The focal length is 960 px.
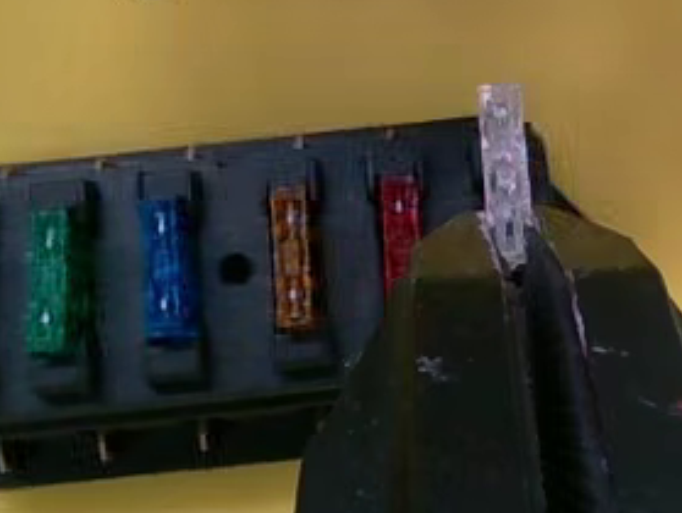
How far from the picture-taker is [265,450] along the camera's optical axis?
0.490ft

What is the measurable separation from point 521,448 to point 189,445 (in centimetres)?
9.5

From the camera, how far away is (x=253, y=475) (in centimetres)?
15.6

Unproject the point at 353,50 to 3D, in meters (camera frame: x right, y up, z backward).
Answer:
(0.002, 0.037, -0.169)

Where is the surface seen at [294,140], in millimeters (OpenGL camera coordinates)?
(-7, 18, -151)

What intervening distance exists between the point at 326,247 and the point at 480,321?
74 millimetres

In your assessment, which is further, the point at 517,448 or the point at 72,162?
the point at 72,162

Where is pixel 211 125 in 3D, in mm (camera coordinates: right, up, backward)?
(-23, 23, -170)

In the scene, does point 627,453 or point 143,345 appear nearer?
point 627,453

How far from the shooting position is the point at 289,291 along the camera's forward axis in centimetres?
13.9

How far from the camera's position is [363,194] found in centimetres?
14.6

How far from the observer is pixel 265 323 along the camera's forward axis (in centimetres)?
14.3

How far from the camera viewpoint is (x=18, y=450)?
0.150 m

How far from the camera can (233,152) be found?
15.0cm

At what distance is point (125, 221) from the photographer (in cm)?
14.8

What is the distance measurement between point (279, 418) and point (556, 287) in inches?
3.14

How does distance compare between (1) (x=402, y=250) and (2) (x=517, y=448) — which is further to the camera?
(1) (x=402, y=250)

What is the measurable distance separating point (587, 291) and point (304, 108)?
0.103 meters

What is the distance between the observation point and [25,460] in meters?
0.150
